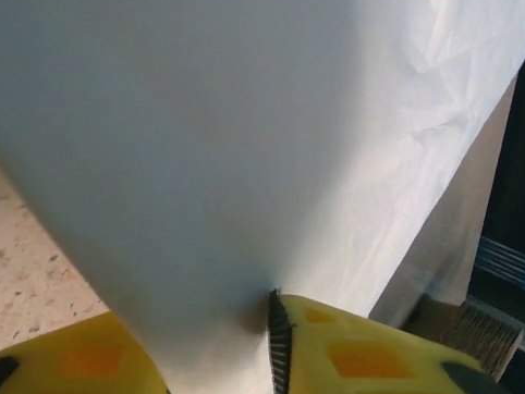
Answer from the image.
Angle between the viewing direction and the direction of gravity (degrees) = 58
